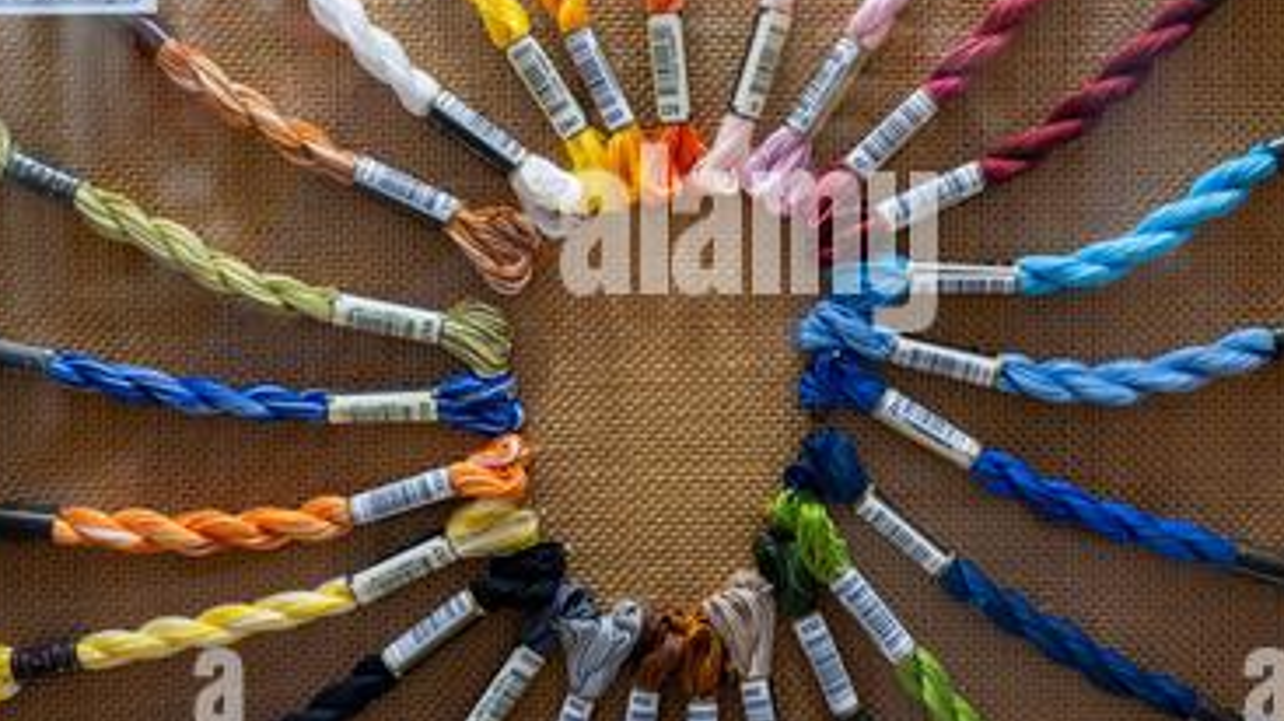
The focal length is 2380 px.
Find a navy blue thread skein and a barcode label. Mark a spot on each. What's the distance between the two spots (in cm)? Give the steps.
Navy blue thread skein: at (1075, 502), depth ≈ 72.9 cm
Barcode label: at (760, 64), depth ≈ 72.8 cm
Difference across the image ≈ 16.5 cm
Depth difference = 72.9 - 72.8 = 0.1 cm
Distance = sqrt(difference across the image^2 + depth difference^2) = sqrt(16.5^2 + 0.1^2) = 16.5 cm
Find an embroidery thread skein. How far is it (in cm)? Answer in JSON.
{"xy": [1079, 372], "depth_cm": 73.0}
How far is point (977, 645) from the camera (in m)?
0.740
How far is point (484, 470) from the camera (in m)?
0.730
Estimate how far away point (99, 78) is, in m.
0.738
